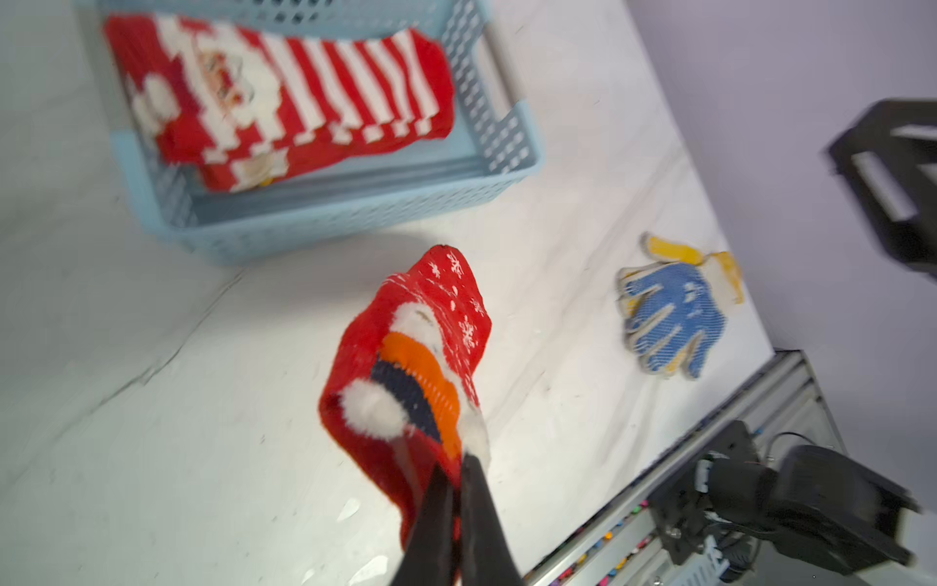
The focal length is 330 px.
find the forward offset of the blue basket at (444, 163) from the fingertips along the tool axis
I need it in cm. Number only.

31.0

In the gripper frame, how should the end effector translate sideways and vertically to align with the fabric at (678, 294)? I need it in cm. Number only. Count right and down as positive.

(28.6, 11.3)

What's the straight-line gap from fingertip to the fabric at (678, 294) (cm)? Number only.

44.3

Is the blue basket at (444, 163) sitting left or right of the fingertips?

left

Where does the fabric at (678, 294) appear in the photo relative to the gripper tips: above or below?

above

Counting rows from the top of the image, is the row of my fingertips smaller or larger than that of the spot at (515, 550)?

smaller

